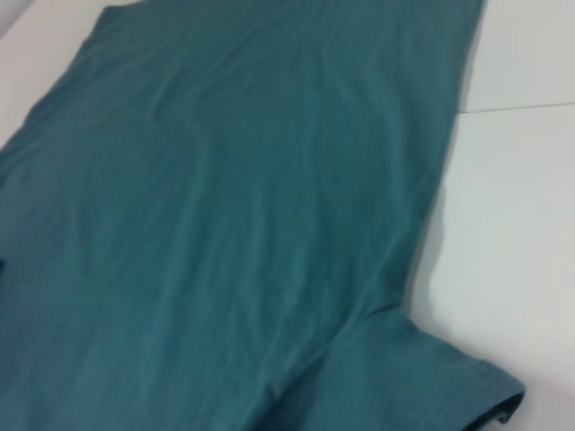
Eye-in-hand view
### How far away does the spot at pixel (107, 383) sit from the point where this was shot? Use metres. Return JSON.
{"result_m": 0.367}

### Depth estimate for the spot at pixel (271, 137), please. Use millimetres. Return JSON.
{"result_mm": 454}

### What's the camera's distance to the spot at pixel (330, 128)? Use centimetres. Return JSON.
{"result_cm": 43.0}

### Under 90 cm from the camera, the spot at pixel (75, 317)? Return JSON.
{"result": true}

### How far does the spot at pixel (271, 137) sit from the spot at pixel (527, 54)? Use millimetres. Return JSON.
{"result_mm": 201}

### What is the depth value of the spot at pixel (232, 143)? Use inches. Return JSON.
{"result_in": 18.6}

